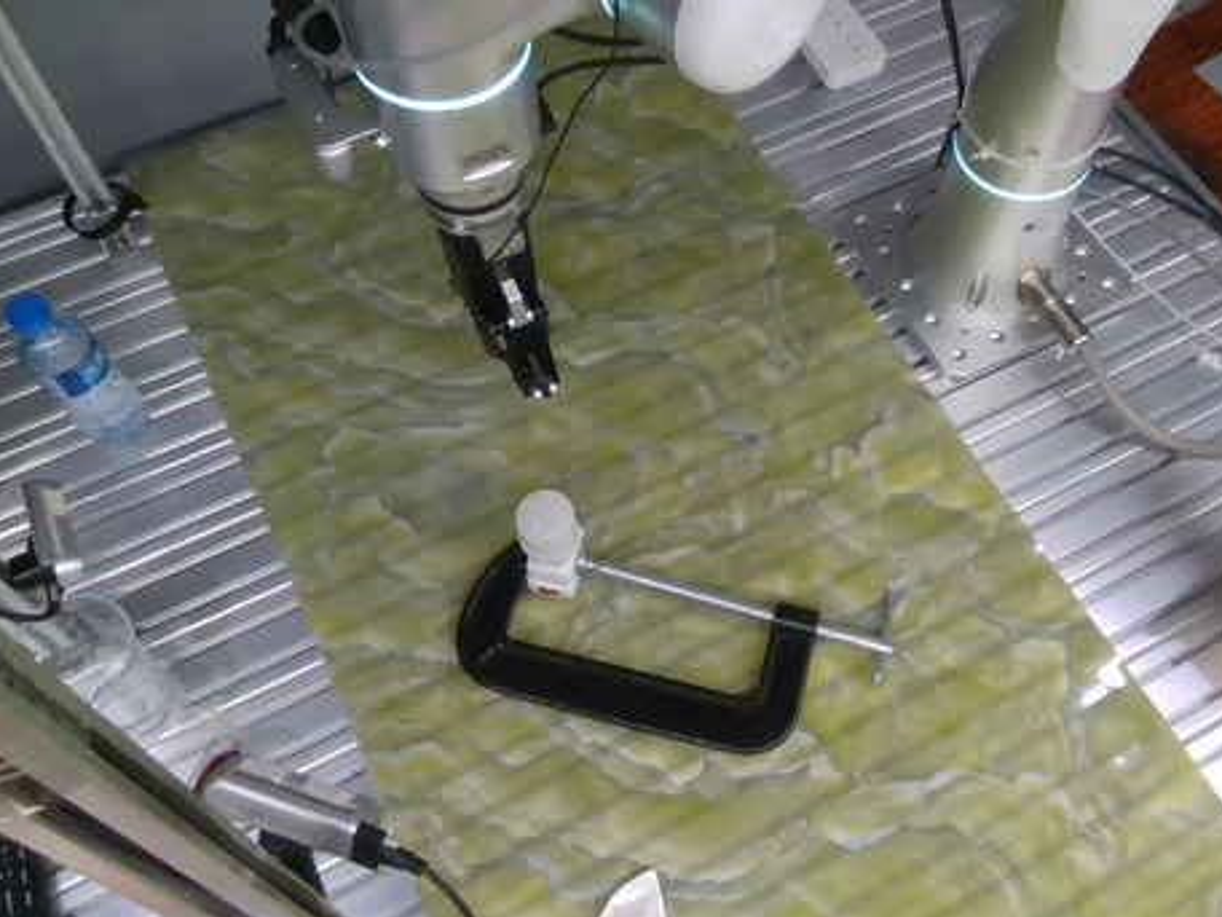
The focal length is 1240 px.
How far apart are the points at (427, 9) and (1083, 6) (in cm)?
49.5
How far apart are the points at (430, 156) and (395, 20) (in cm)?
10.1
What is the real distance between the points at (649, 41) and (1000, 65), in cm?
44.4
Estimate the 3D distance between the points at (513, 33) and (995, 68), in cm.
48.3
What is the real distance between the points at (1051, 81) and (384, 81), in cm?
54.1
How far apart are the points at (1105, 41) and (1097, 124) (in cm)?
11.2
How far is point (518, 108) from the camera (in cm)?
71.3
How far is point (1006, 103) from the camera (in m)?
1.008
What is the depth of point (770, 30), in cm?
63.6
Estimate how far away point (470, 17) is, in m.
0.633
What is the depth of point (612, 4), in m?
0.655
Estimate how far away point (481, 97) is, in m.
0.686
